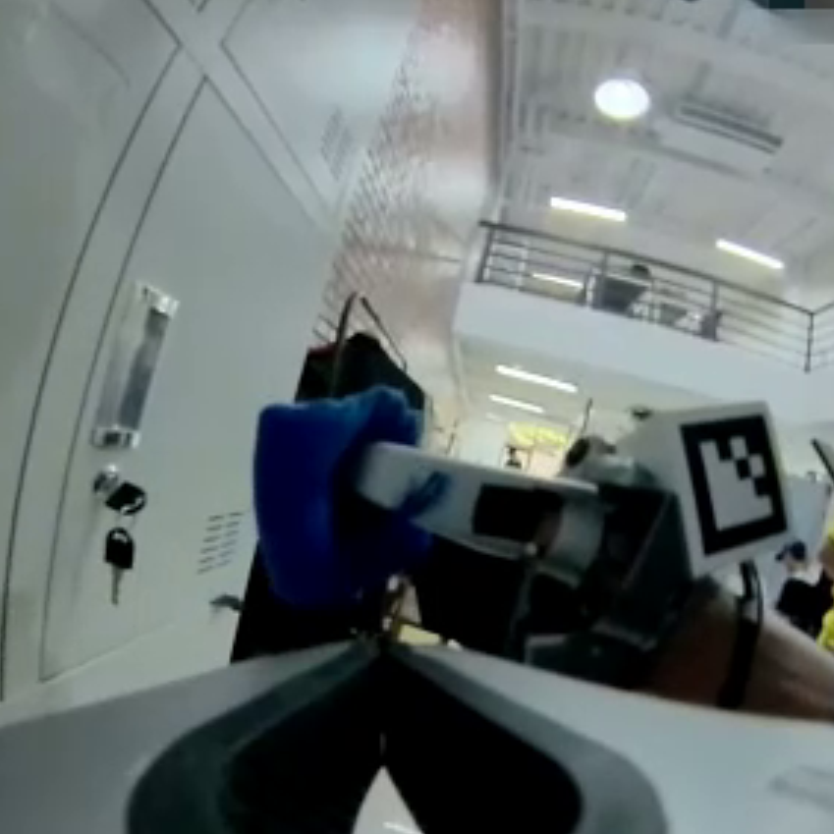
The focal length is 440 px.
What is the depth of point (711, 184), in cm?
367.1
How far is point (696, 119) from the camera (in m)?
3.243
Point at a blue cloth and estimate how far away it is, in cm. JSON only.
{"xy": [331, 546], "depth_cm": 16.5}
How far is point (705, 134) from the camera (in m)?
3.309
